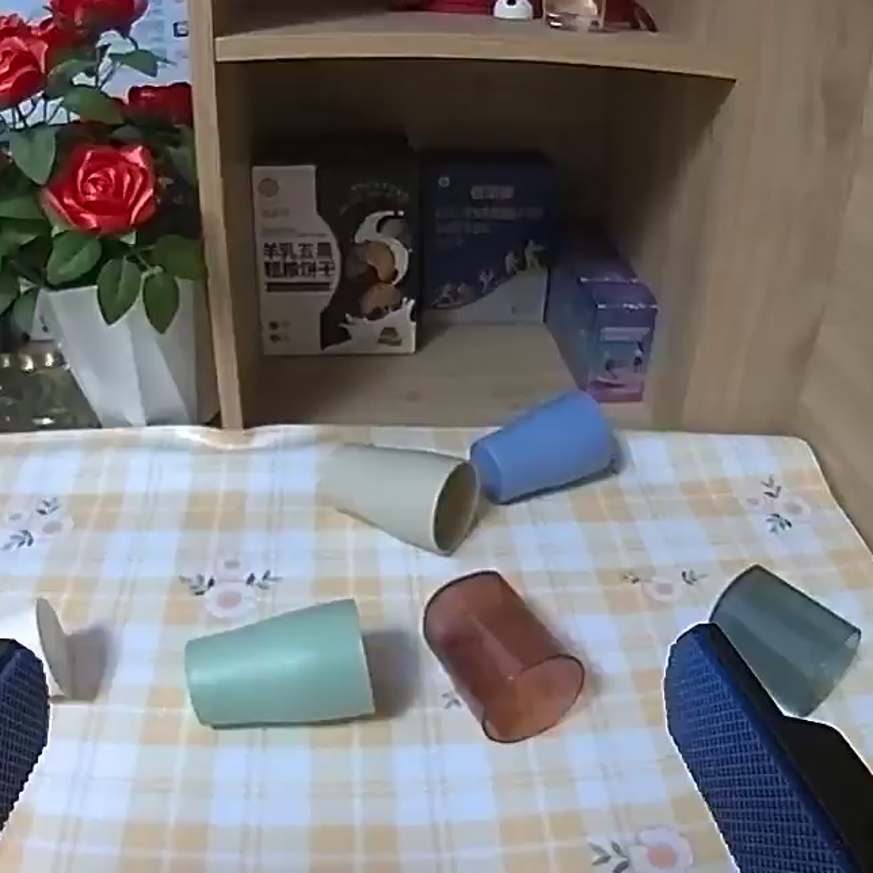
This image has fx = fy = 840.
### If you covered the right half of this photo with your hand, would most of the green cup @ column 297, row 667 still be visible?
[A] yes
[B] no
A

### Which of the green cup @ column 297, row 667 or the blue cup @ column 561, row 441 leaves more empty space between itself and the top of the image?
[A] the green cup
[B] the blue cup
A

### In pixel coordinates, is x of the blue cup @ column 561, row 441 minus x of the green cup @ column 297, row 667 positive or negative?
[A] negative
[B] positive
B

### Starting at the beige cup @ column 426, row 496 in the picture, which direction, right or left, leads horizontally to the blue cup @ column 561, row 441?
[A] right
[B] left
A

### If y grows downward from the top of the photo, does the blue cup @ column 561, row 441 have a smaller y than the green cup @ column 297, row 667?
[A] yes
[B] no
A

